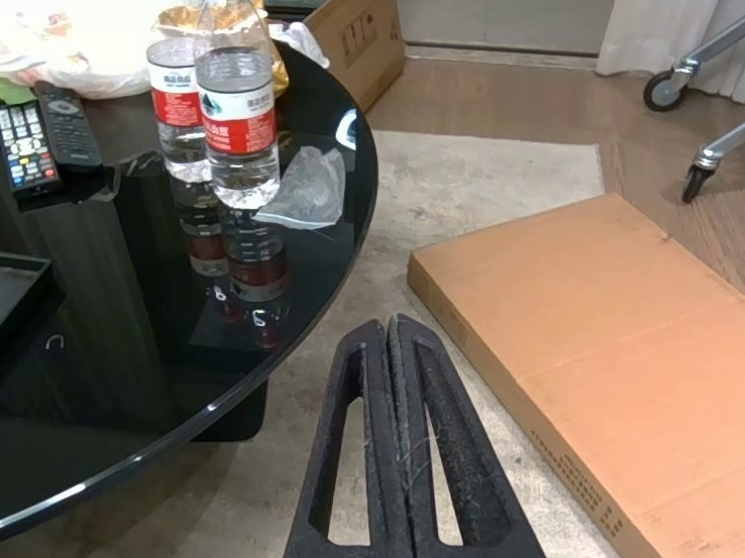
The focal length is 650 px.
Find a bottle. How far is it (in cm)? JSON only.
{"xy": [232, 67], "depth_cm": 54.2}
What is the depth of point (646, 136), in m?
1.564
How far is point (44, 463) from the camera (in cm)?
42.9
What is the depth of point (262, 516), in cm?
88.7
